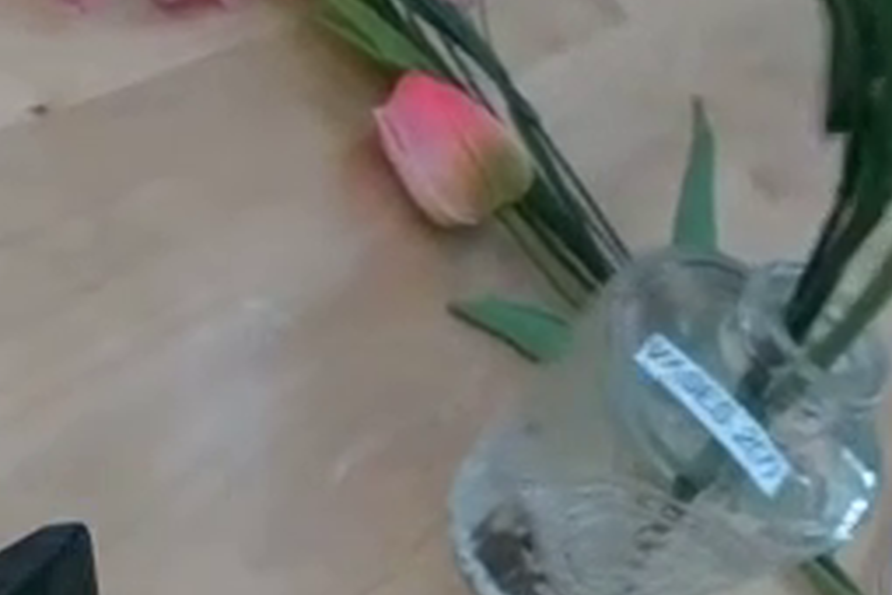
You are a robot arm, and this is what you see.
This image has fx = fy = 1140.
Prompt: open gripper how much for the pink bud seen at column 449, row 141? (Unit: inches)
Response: I'd say 1.7 inches.

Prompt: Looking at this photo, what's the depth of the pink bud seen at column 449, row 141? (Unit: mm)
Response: Around 313 millimetres.

